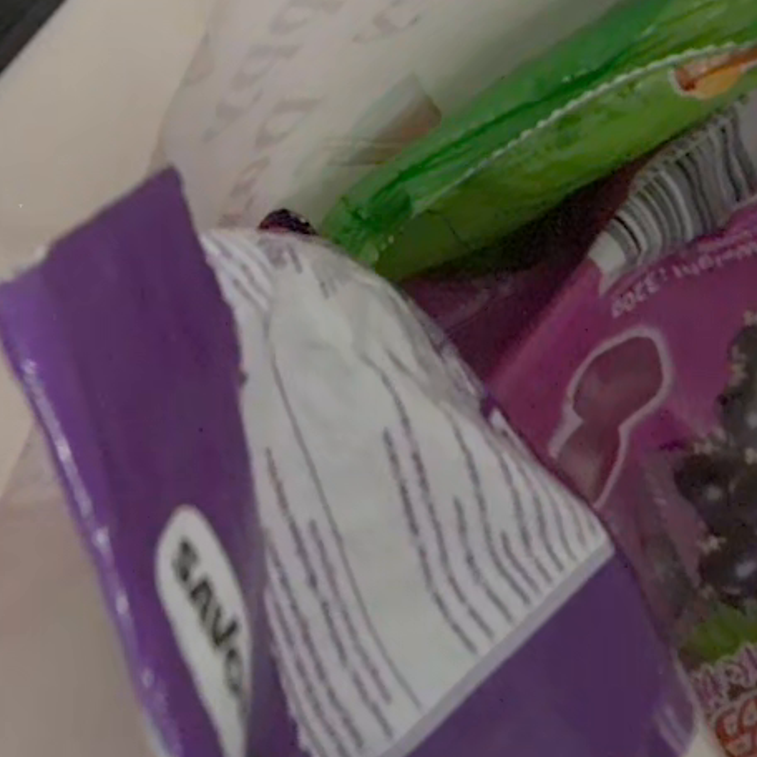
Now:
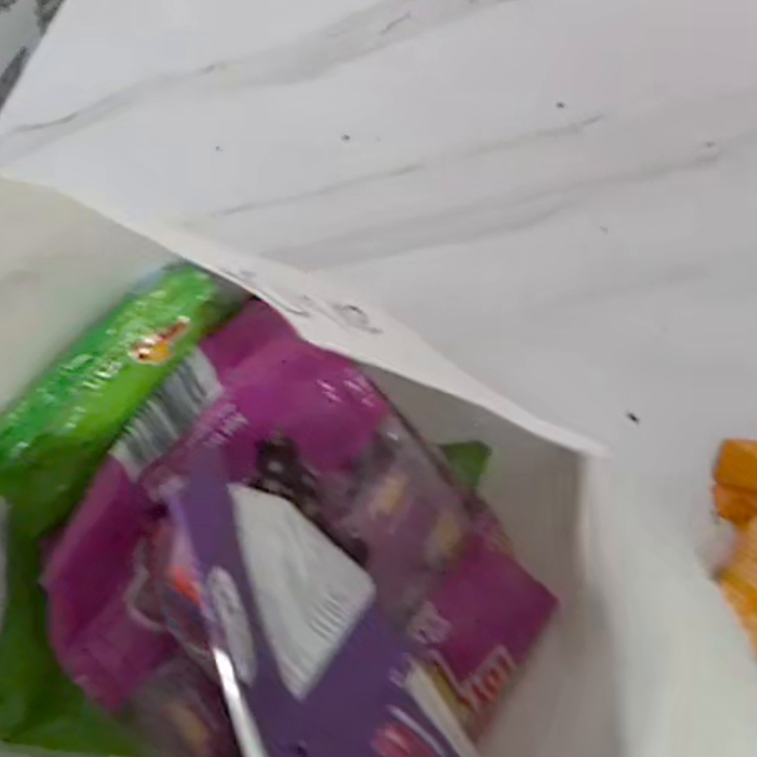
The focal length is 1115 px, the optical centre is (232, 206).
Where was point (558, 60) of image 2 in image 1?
out of view
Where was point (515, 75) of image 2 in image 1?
out of view
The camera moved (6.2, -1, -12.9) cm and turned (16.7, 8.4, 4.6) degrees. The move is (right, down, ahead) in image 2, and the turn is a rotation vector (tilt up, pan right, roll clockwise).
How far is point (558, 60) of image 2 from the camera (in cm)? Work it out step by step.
Match in image 1: out of view, so can't triangulate
Depth ≈ 54.4 cm
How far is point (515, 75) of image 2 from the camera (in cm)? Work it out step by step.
Match in image 1: out of view, so can't triangulate
Depth ≈ 55.2 cm
